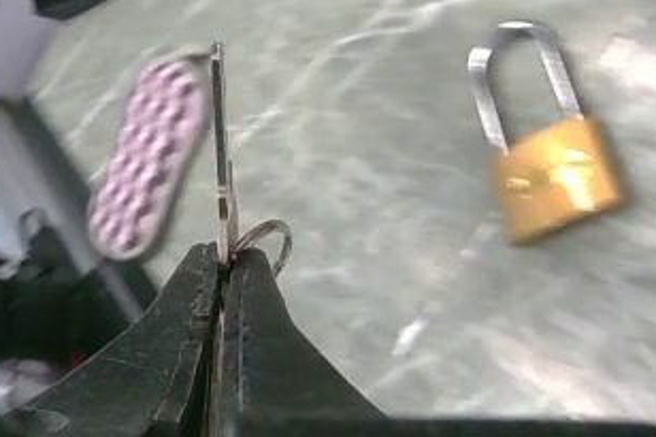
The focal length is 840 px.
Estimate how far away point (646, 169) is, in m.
0.38
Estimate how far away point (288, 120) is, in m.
0.55
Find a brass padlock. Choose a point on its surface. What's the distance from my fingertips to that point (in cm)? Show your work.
Where the fingertips would meet: at (228, 263), depth ≈ 14.9 cm
Brass padlock: at (556, 180), depth ≈ 38.7 cm
Forward = object depth − fingertip depth = 38.7 − 14.9 = 23.8 cm
Right of the fingertips ≈ 14.3 cm
Down from the fingertips ≈ -0.9 cm
Distance = √(forward² + right² + down²) = √(23.8² + 14.3² + (-0.9)²) = 27.8 cm
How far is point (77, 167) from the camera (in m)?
0.72
